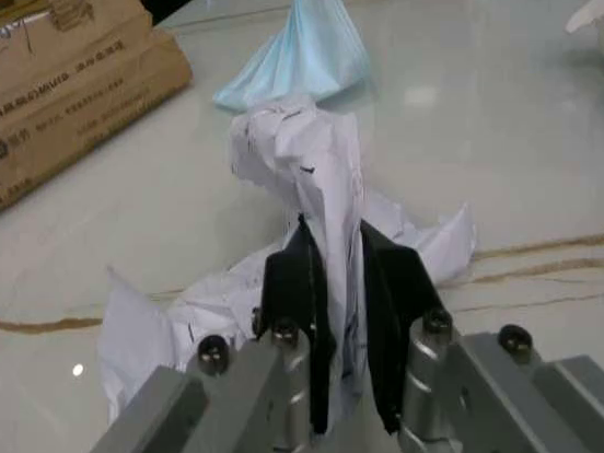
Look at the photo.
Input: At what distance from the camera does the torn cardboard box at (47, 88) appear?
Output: Somewhere near 28.1 centimetres.
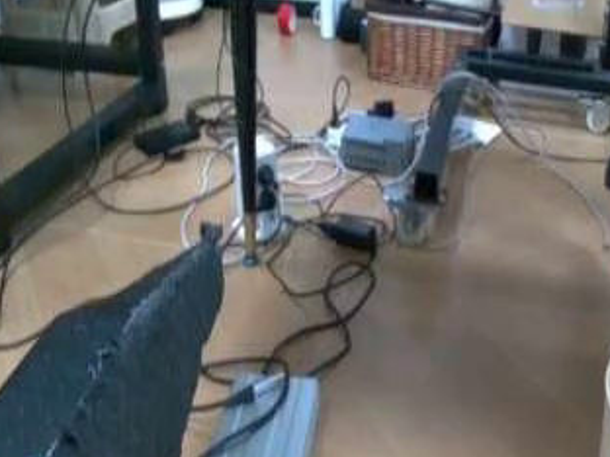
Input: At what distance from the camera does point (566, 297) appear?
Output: Somewhere near 124.9 centimetres.
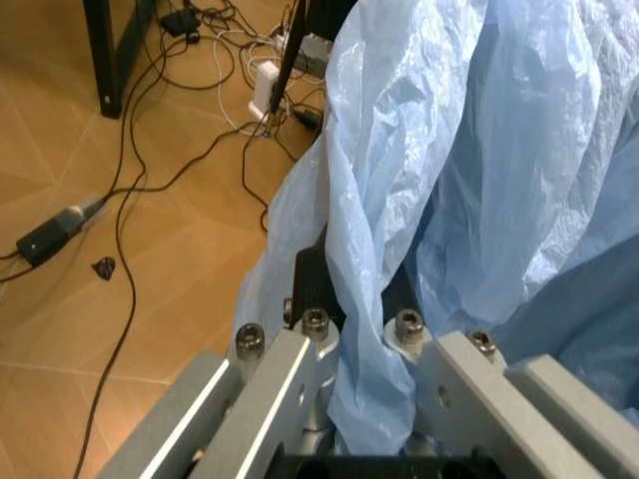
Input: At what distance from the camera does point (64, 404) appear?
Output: Somewhere near 70.2 centimetres.
